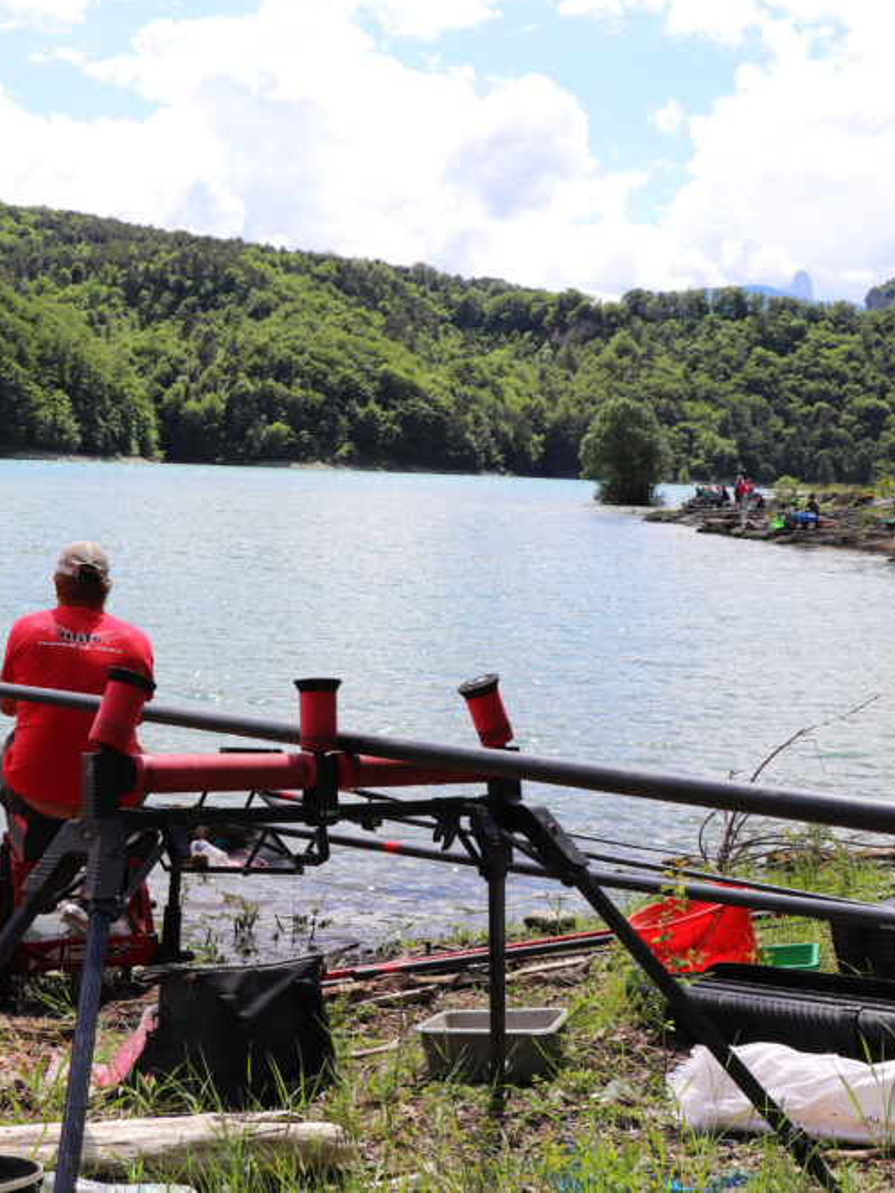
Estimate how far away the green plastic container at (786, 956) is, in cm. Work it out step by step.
Edges: (759, 958), (820, 955)
Physical size ≈ 25.9 cm
Size in the image = √((820 - 759)² + (958 - 955)²) = 61 px
Focal length ≈ 1430 px
Depth = focal length · physical size / size in the image = 1430 · 25.9 / 61 = 607.2 cm
